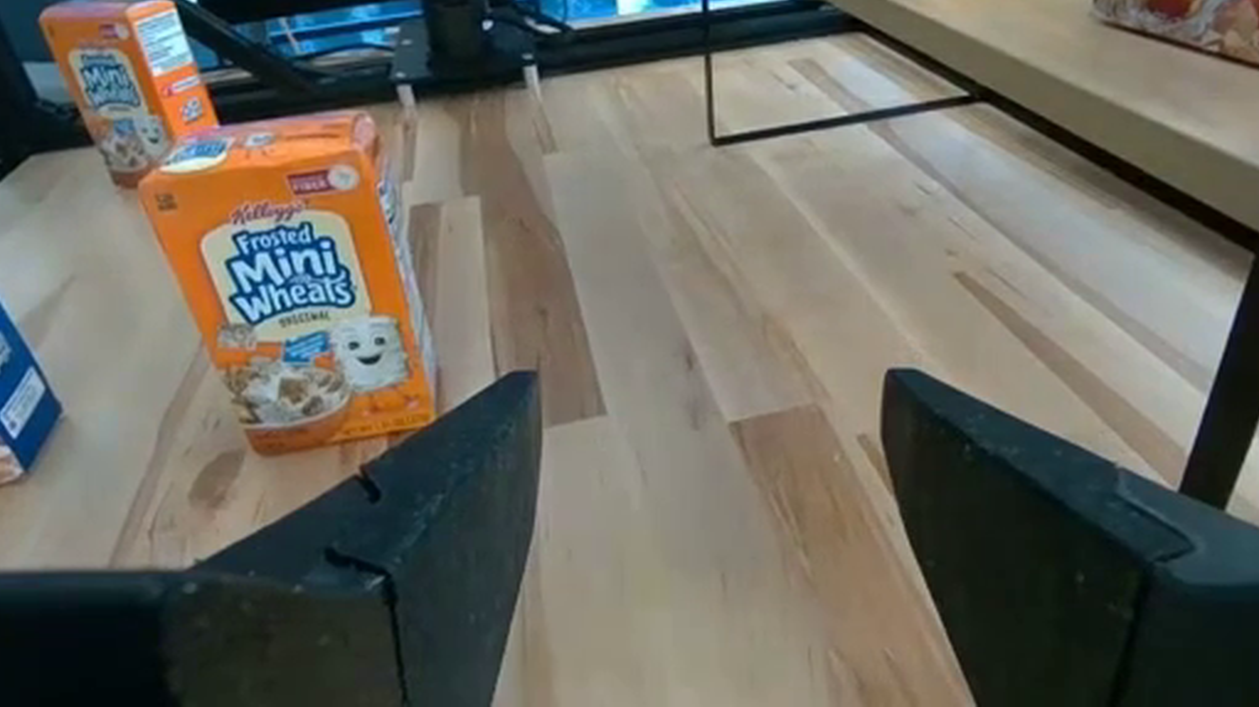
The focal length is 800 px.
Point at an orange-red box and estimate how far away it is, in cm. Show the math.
Pixel: (299, 277)
Edges: (251, 125), (326, 444)
Apparent span = sqrt((326 - 251)^2 + (444 - 125)^2) = 328 px
True span ≈ 12.8 cm
Depth = focal length * true span / apparent span = 800 * 12.8 / 328 = 31.2 cm
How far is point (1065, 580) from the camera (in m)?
0.066
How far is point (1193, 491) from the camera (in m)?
0.176
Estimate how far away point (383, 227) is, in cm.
28.4
